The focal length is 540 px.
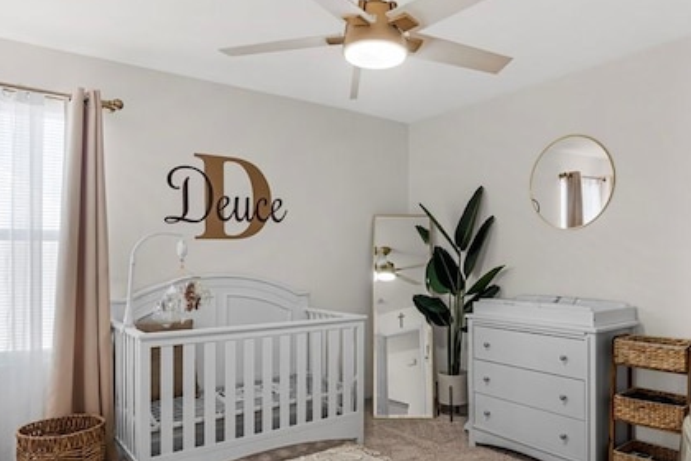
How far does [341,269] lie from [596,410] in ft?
6.94

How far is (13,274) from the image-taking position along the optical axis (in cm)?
289

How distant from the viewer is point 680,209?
2.74 m

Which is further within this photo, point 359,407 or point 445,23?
point 359,407

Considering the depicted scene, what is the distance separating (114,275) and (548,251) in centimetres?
269

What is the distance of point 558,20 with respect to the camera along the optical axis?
258 cm

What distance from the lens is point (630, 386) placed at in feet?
9.21

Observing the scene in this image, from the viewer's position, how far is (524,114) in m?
3.61

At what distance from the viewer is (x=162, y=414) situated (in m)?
2.62

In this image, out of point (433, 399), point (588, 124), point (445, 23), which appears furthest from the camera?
point (433, 399)

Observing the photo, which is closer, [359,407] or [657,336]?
[657,336]

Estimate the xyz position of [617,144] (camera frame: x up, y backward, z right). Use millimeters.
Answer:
(503, -3050, 1595)

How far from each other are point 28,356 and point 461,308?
2.68 meters

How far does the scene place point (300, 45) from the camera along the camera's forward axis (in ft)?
6.83

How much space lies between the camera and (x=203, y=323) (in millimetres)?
3417

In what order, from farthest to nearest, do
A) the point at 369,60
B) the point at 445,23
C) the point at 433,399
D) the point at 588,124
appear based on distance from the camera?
the point at 433,399 > the point at 588,124 > the point at 445,23 > the point at 369,60

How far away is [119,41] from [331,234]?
73.4 inches

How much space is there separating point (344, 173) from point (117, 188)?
1634 millimetres

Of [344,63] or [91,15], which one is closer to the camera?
[91,15]

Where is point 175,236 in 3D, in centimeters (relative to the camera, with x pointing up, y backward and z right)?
(-4, -343, -105)

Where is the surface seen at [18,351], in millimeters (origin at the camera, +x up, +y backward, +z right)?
(-636, -2891, -1691)

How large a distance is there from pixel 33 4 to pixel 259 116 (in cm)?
149

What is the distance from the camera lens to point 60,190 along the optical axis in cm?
305
